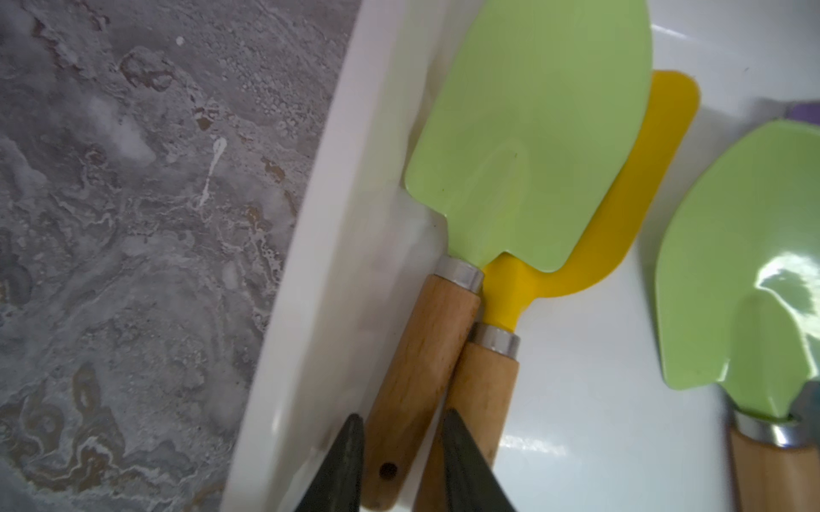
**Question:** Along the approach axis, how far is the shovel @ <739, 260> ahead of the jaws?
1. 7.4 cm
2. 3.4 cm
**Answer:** 2.

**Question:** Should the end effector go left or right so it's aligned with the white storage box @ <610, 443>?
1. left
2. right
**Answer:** 2.

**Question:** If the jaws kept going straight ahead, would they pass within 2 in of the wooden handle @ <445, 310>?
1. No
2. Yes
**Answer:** 2.

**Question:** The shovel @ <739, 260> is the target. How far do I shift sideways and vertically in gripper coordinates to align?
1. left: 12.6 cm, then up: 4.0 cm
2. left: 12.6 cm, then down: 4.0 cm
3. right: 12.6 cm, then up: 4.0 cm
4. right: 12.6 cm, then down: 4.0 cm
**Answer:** 3.

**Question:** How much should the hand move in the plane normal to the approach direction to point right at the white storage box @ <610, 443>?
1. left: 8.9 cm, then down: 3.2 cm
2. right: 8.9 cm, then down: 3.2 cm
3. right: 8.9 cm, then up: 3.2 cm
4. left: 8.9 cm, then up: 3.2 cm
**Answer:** 2.

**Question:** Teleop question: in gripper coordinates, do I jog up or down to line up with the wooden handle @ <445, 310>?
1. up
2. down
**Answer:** 1.

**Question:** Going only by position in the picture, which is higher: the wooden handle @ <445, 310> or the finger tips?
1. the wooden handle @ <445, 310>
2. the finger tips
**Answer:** 1.

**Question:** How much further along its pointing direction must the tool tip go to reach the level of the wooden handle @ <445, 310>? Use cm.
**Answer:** 1.9 cm

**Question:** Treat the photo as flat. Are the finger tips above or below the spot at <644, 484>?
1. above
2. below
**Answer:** 1.

